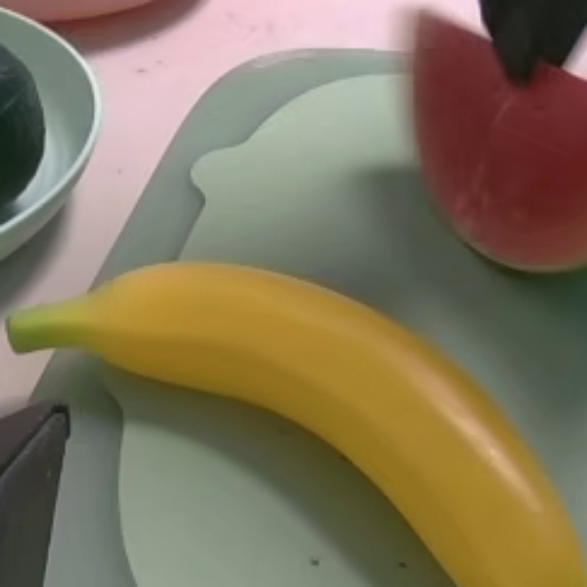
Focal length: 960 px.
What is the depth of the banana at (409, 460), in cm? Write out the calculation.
True size ≈ 14.0 cm
Edges: (114, 280), (582, 566)
Apparent size = √((582 − 114)² + (566 − 280)²) = 548 px
Depth = focal length × true size ÷ apparent size = 960 × 14.0 ÷ 548 = 24.5 cm
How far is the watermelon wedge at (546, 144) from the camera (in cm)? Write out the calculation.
True size ≈ 5.9 cm
Edges: (497, 262), (576, 74)
Apparent size = √((576 − 497)² + (262 − 74)²) = 204 px
Depth = focal length × true size ÷ apparent size = 960 × 5.9 ÷ 204 = 27.8 cm
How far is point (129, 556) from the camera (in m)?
0.231
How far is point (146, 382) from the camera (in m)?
0.271
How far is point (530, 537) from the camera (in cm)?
21.1
